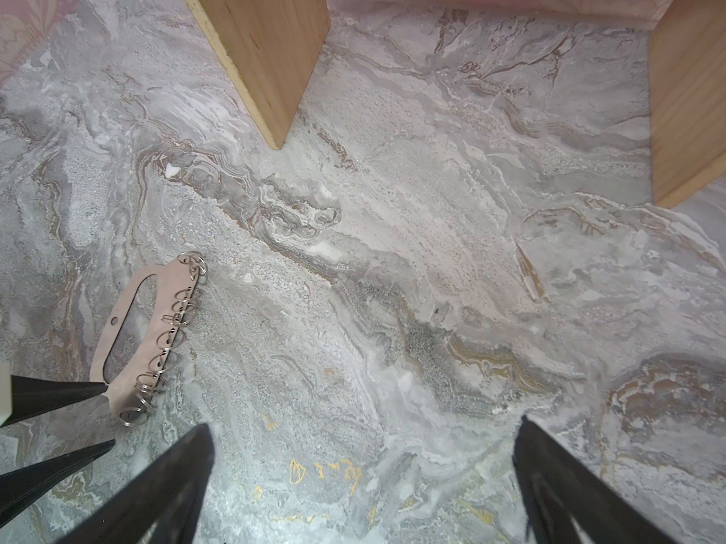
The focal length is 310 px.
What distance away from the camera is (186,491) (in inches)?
3.25

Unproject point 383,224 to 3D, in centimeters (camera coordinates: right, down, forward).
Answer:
(2.0, -4.5, 30.5)

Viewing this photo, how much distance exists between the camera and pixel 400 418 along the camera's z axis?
24.9 centimetres

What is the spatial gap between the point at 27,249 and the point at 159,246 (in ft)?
0.576

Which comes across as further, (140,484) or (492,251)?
(492,251)

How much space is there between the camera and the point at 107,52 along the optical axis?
46.2 centimetres

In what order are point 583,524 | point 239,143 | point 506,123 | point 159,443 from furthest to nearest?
point 239,143, point 506,123, point 159,443, point 583,524

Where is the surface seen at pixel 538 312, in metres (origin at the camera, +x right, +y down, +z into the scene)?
(0.148, 0.032, 0.260)

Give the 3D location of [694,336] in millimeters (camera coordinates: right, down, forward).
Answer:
(257, 47, 239)

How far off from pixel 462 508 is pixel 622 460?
4.67 inches

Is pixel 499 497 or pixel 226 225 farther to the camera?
pixel 226 225

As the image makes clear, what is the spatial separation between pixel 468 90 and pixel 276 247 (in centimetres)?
26.8

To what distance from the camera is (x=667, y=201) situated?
263mm

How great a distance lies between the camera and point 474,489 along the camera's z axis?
0.228 m

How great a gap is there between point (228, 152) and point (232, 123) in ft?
0.136

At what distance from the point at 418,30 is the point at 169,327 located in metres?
0.435

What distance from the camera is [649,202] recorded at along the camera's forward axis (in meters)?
0.275

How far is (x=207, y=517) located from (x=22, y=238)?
380 mm

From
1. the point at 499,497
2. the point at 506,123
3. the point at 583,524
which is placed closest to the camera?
the point at 583,524

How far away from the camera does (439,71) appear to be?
1.167 ft

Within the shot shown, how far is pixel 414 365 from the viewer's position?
0.260 meters

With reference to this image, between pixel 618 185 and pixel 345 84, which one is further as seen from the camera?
pixel 345 84

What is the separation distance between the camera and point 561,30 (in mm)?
349
